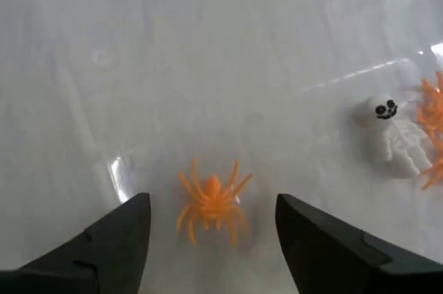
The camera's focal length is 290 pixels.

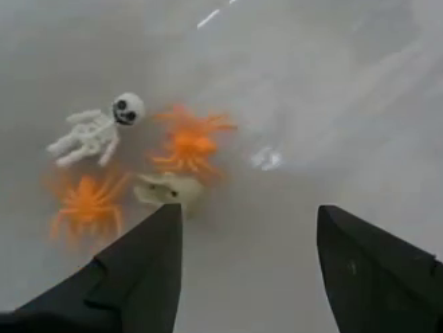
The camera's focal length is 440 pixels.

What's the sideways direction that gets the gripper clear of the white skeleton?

right

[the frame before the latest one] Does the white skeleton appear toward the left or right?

right

